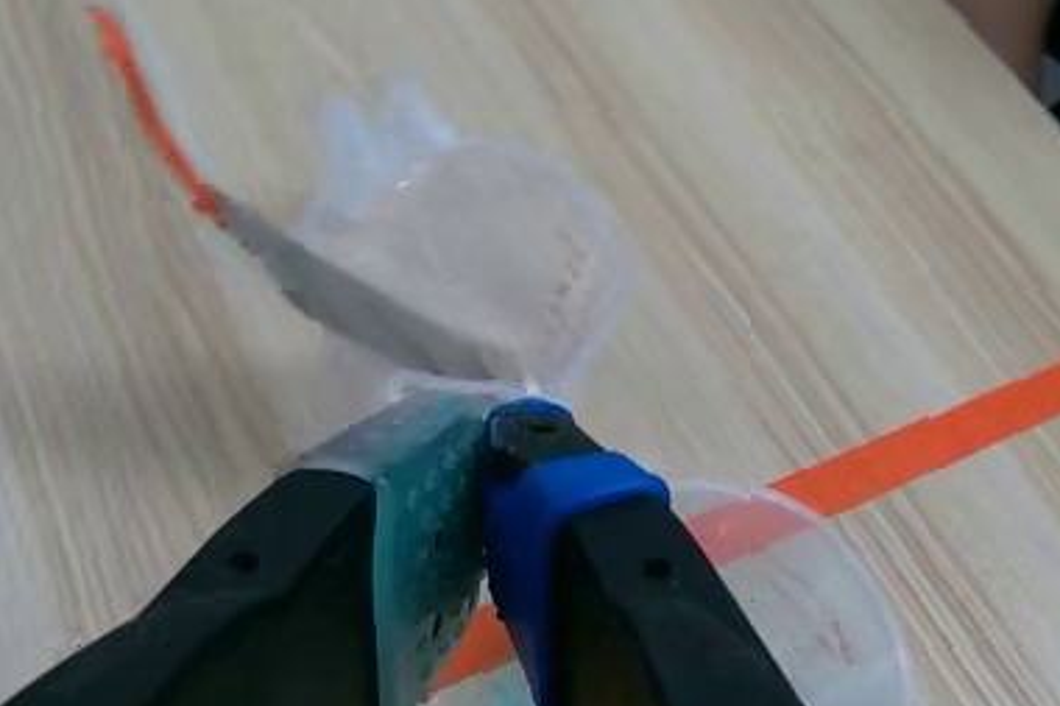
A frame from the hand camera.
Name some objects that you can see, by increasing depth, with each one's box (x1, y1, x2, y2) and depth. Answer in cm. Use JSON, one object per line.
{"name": "clear plastic cup", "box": [296, 81, 633, 399], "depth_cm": 35.6}
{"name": "orange tape strip", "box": [89, 8, 223, 226], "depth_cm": 44.3}

